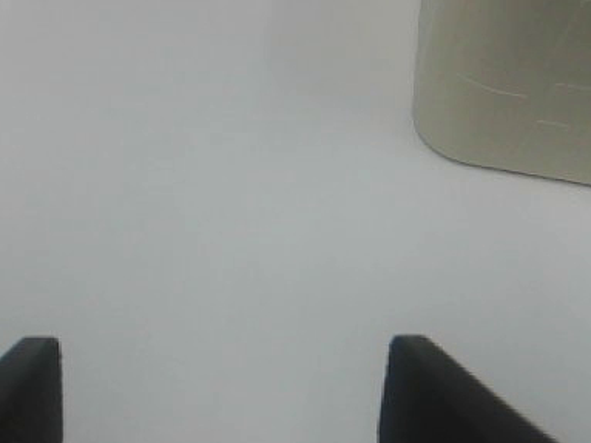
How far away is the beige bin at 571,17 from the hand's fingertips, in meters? 0.255 m
